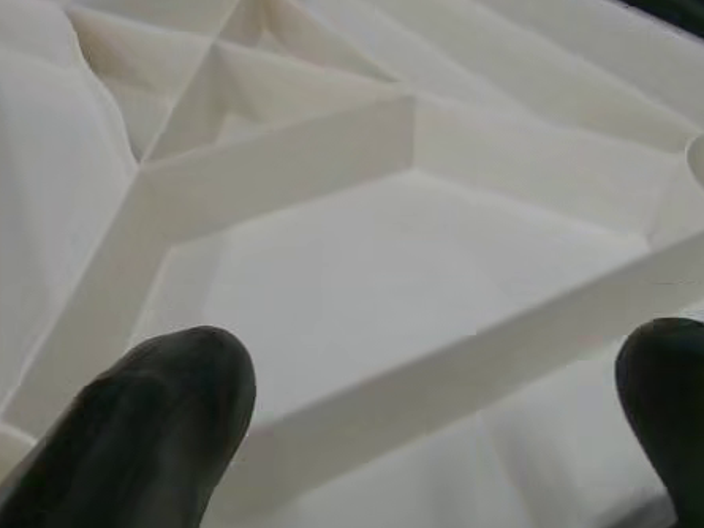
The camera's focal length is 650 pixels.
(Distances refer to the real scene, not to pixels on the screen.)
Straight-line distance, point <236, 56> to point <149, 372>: 17.5 cm.
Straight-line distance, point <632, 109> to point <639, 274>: 8.5 cm.
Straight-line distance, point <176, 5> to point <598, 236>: 19.1 cm.
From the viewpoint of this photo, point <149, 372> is 7.6 cm away.
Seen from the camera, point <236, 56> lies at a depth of 22.8 cm.
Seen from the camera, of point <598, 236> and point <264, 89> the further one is point <264, 89>.
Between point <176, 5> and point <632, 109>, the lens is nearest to point <632, 109>.
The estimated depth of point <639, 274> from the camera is 14.8 cm.
